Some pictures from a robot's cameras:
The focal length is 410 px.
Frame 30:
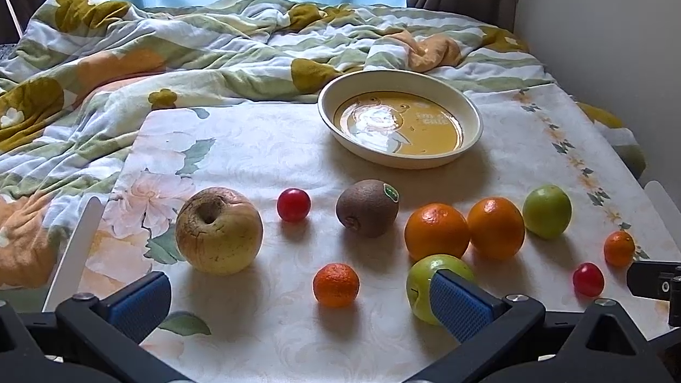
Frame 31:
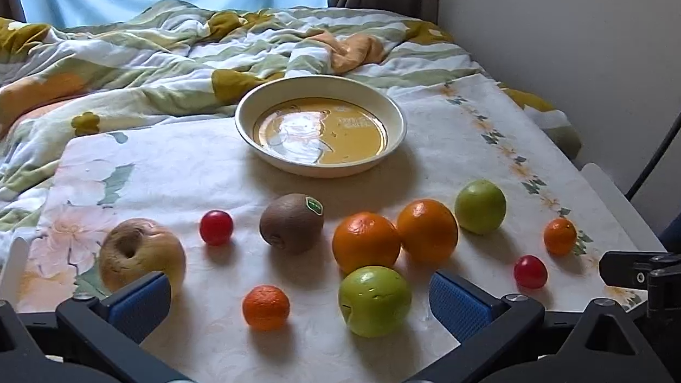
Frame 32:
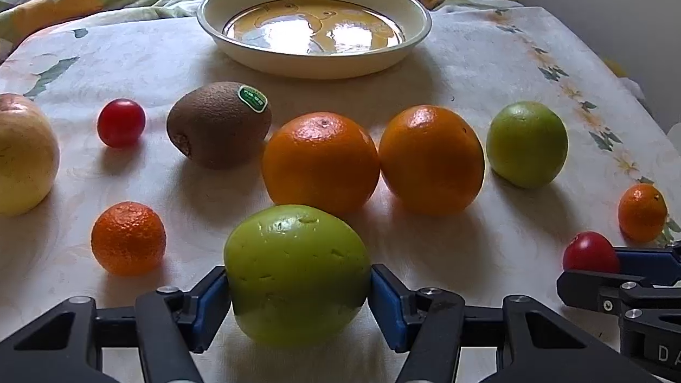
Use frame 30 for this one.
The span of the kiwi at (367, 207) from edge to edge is 0.052 m.
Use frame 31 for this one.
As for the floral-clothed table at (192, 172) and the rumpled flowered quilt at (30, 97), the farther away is the rumpled flowered quilt.
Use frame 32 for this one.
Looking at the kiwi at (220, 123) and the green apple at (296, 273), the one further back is the kiwi.
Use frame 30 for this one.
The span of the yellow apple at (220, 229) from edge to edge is 0.069 m.
